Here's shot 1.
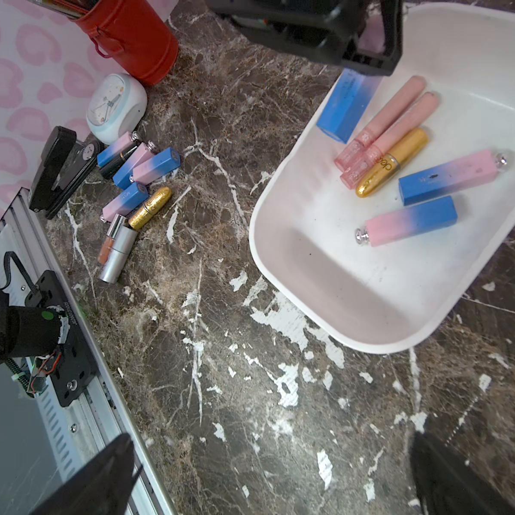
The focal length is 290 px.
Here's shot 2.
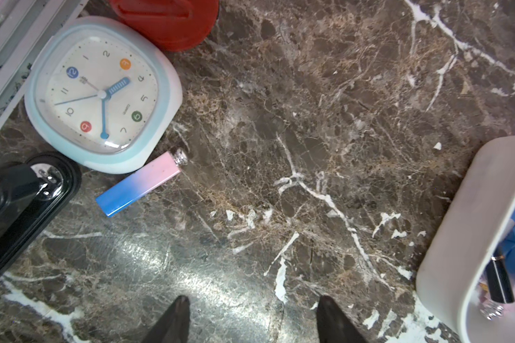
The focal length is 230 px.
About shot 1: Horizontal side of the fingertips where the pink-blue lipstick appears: right
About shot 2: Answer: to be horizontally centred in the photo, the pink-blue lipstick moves right.
